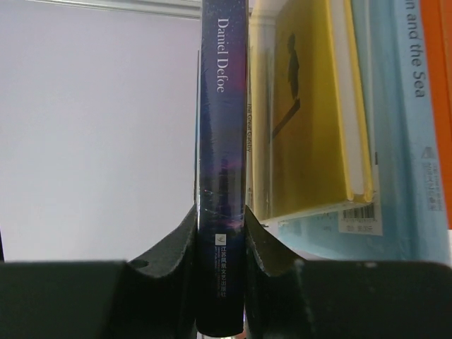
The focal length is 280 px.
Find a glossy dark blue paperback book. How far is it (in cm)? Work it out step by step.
Pixel: (222, 128)
Opposite edges: (199, 168), (245, 168)
Size in pixels = 245 − 199 = 46 px
Real size ≈ 1.8 cm
Distance = focal length × real size / size in pixels = 280 × 1.8 / 46 = 11.0 cm
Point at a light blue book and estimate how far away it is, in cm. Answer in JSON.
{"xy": [402, 226], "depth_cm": 9.5}
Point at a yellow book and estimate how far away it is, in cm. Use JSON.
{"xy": [319, 166], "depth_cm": 12.8}
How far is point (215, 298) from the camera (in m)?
0.105
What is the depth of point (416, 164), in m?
0.093
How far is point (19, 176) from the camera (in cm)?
68.3
